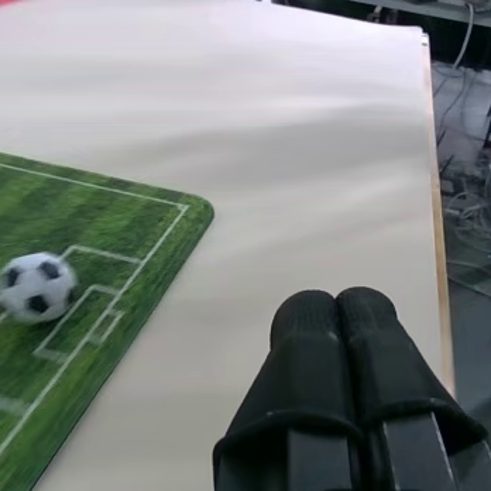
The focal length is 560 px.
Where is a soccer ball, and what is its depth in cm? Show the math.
Location: (37, 284)
Edge pixels: (31, 254), (42, 322)
Apparent span = √((42 − 31)² + (322 − 254)²) = 69 px
True span ≈ 2.2 cm
Distance from the camera = focal length × true span / apparent span = 560 × 2.2 / 69 = 17.9 cm
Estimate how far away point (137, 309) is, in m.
0.183
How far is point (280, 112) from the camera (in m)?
0.361
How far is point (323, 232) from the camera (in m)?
0.245
